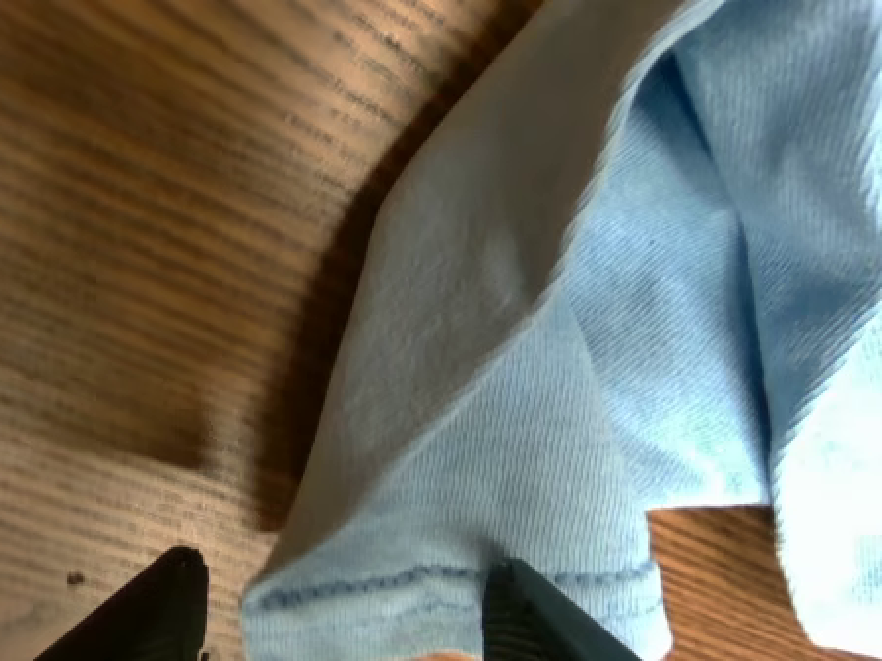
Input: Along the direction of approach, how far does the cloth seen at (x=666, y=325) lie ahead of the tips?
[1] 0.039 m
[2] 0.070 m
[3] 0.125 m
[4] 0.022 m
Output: 4
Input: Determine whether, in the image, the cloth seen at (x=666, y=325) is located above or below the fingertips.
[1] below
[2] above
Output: 2
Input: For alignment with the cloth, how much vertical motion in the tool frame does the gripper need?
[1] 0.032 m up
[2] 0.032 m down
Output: 1
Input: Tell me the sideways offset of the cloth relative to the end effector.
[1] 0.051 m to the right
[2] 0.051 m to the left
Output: 1
